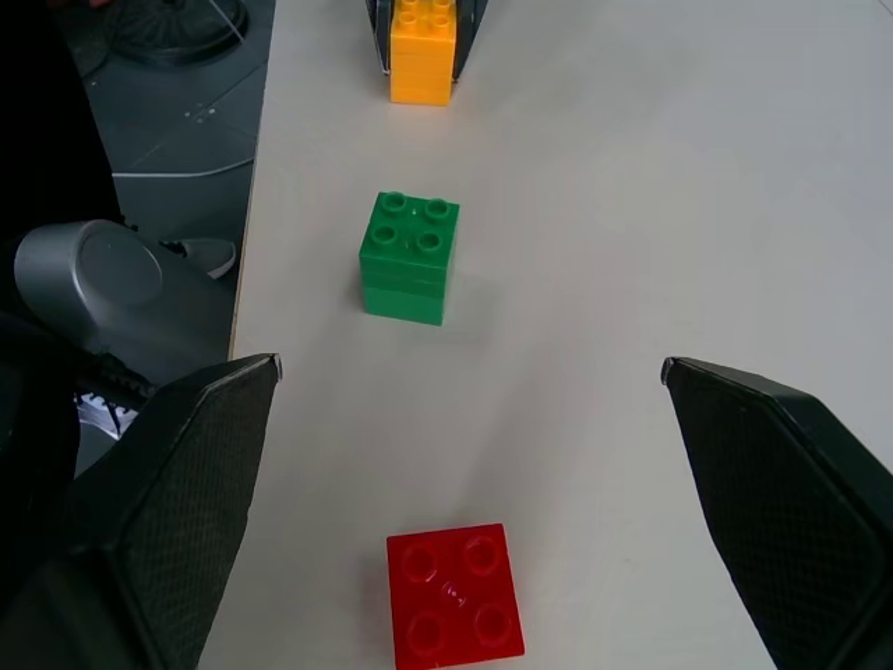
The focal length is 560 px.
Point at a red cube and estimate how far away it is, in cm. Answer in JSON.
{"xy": [454, 607], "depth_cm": 13.5}
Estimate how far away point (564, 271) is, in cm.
23.3
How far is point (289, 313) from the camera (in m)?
0.218
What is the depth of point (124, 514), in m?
0.054
